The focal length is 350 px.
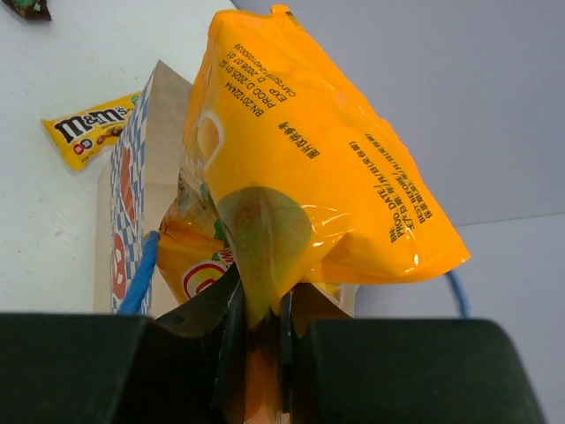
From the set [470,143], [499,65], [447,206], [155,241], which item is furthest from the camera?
[447,206]

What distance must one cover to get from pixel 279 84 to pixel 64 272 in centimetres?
37.2

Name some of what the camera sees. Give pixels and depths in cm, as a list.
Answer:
- orange crinkly pouch (300, 149): 9.8 cm

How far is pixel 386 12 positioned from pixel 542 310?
409mm

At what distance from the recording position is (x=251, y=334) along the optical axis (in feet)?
0.33

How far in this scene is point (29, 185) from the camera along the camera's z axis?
1.209 ft

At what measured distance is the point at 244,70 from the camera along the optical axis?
0.11 meters

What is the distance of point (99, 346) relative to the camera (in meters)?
0.03

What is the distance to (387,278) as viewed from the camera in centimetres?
9.7

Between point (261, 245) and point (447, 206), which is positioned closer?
point (261, 245)

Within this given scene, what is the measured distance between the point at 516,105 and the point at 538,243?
19.3 cm

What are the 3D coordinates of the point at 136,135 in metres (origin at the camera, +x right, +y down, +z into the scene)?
(-0.105, -0.058, 0.246)

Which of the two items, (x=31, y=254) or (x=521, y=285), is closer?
(x=31, y=254)

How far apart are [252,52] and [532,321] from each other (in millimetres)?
454

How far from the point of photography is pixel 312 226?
91 millimetres

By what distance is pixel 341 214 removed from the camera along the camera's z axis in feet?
0.30

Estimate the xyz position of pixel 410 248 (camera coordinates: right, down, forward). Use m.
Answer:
(0.036, 0.009, 0.096)

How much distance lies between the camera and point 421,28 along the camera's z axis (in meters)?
0.42
